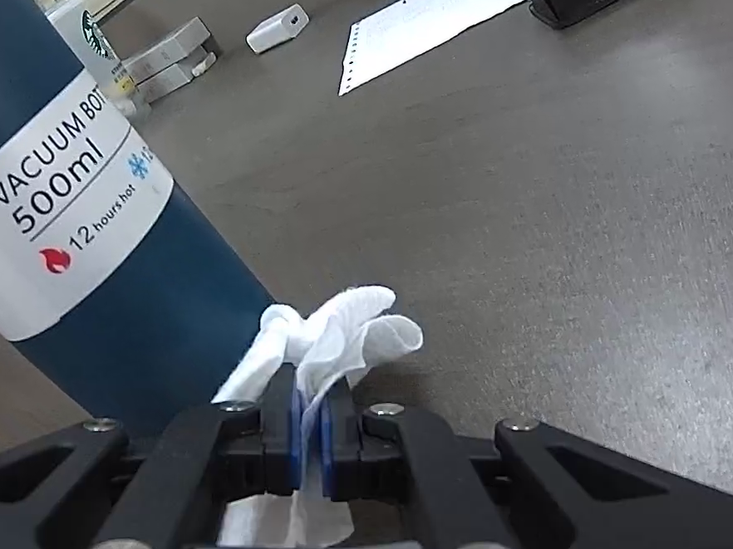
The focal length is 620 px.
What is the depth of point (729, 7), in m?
0.196
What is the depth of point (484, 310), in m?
0.170
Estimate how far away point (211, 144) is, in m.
0.450
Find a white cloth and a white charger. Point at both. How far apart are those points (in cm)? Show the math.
White cloth: at (348, 334), depth ≈ 12.8 cm
White charger: at (277, 31), depth ≈ 55.3 cm
Difference in the image plane ≈ 20.8 cm
Depth difference = 55.3 − 12.8 = 42.5 cm
Distance = √(difference in the image plane² + depth difference²) = √(20.8² + 42.5²) = 47.3 cm
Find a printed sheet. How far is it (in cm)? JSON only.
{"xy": [431, 26], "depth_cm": 36.8}
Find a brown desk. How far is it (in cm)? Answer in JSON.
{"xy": [631, 218], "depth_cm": 15.9}
